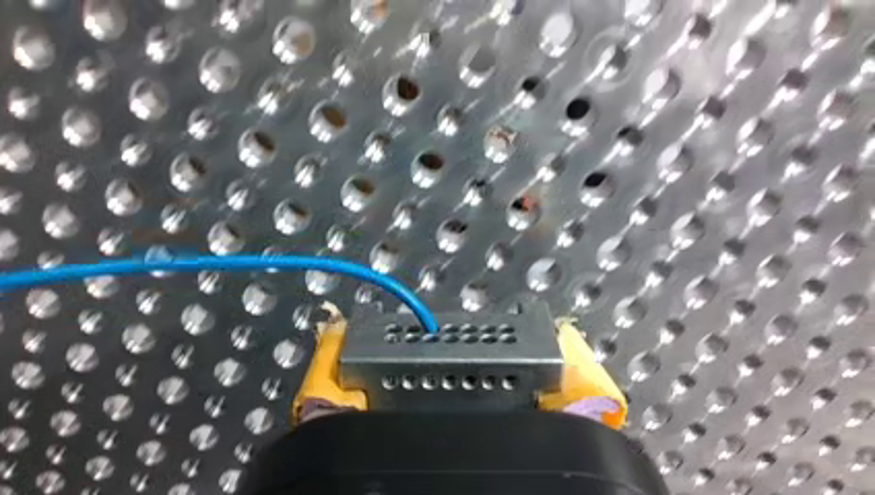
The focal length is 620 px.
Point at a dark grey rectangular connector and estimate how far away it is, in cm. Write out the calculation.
Location: (475, 366)
Endpoints: (341, 359), (559, 356)
Size in the image = sqrt((559 - 341)^2 + (359 - 356)^2) = 218 px
Real size ≈ 3.9 cm
Distance from the camera = focal length * real size / size in the image = 620 * 3.9 / 218 = 11.1 cm
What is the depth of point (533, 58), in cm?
15.0
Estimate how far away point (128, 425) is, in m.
0.202
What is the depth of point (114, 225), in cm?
17.1
